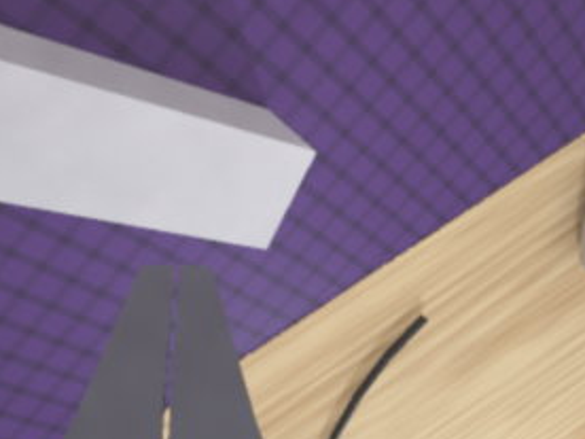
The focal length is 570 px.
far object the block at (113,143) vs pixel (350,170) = pixel (350,170)
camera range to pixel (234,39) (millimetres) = 216
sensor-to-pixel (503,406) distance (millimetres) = 479
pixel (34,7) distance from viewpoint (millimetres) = 175
